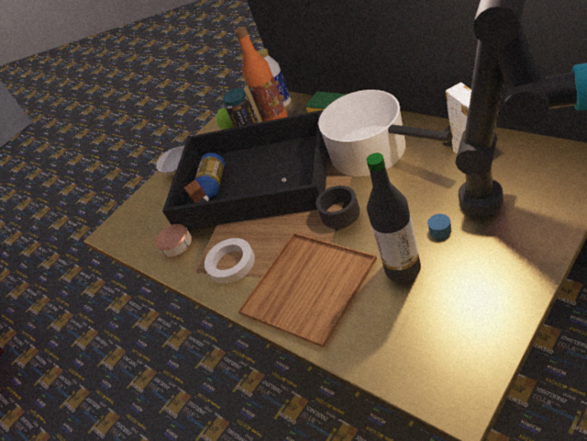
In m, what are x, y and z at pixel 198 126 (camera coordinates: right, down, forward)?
(-0.498, -0.493, 2.949)

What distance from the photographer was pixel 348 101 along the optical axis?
4.781 feet

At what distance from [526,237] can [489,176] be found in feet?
0.462

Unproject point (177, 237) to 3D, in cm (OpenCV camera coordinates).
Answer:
(-28.6, 4.2, 138.5)

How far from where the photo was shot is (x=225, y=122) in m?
1.655

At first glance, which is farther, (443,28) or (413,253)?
(443,28)

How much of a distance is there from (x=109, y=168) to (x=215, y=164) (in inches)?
63.19

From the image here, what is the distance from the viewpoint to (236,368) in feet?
6.057

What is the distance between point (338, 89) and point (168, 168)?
606 mm

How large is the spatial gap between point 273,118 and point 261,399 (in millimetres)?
858

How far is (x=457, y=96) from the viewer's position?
1.209 m

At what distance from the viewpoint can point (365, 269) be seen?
3.883 feet

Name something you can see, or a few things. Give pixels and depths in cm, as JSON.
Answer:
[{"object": "pot", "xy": [365, 122], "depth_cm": 150.5}, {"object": "bottle", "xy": [210, 175], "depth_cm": 147.5}]

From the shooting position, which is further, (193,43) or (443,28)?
(193,43)

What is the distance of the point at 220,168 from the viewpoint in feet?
4.979

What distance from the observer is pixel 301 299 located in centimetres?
118.1

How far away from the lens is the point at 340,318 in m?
1.118

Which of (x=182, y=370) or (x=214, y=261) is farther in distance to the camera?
(x=182, y=370)
